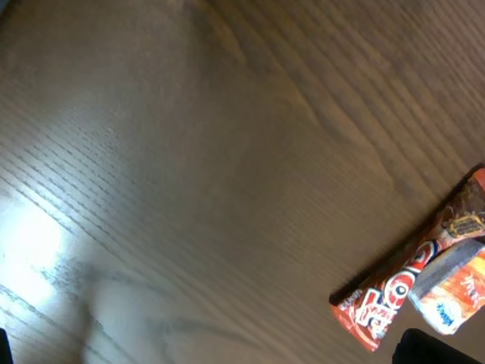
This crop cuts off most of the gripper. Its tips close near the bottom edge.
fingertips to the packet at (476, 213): 31.9 cm
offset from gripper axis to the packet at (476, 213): 22.3 cm right; 7.2 cm down
